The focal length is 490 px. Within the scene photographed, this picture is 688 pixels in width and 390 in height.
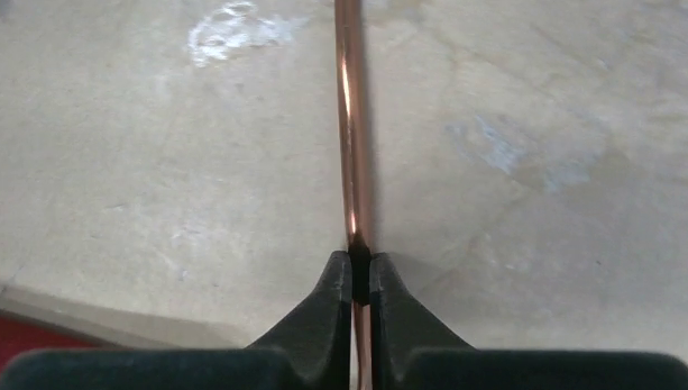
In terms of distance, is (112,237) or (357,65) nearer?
(357,65)

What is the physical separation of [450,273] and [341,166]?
0.158 feet

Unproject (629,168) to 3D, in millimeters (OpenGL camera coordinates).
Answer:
(83, 8, -138)

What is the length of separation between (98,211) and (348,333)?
0.105 metres

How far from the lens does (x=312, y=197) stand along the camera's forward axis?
0.484 ft

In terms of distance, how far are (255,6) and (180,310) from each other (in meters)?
0.098

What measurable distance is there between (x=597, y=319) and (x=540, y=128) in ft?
0.221

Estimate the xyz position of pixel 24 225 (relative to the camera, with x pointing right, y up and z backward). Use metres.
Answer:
(-0.101, -0.010, -0.157)

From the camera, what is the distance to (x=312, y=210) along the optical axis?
0.149 meters

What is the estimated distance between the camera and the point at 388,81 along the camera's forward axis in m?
0.136

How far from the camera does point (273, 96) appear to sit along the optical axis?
0.458 ft

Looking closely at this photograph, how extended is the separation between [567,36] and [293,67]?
0.075 metres

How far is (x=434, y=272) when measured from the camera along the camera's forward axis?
152 mm

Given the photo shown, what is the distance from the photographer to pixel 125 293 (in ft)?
0.531

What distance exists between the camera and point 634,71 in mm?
130

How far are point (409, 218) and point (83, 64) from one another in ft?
0.337

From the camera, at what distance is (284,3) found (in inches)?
5.20

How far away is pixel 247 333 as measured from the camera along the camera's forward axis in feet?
0.535

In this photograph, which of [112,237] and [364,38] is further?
[112,237]

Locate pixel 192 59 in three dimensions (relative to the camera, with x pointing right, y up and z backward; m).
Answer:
(-0.042, 0.037, -0.138)

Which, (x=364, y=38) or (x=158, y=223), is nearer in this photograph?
(x=364, y=38)
